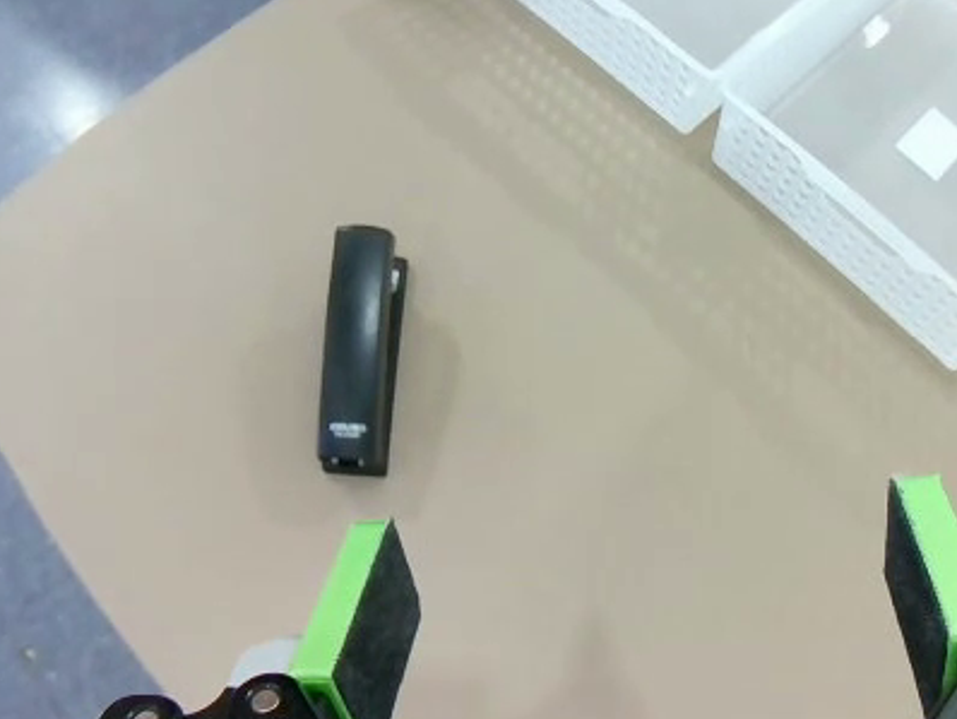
(1) Actual length of the stapler, please. Tell me briefly.
Solution: The estimate for the length of the stapler is 4.7 inches.
(2) Compute the depth of the stapler in camera coordinates. Tell me briefly.
Solution: From the viewpoint of this photo, the stapler is 15.7 inches away.
